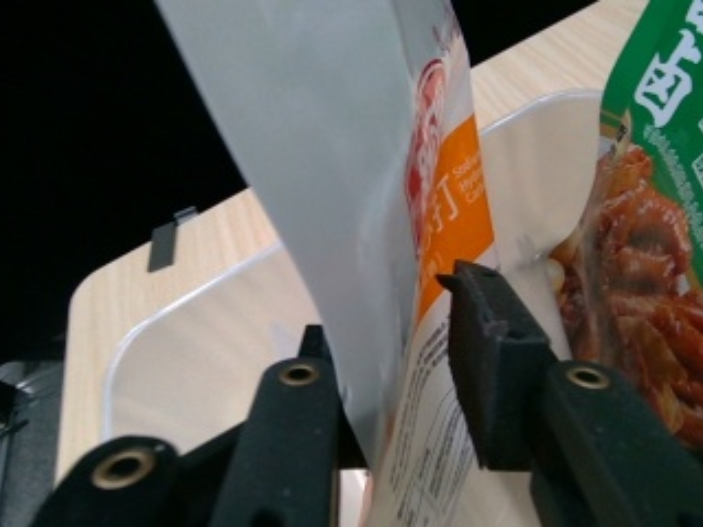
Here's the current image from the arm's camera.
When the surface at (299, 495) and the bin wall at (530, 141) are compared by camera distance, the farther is the bin wall at (530, 141).
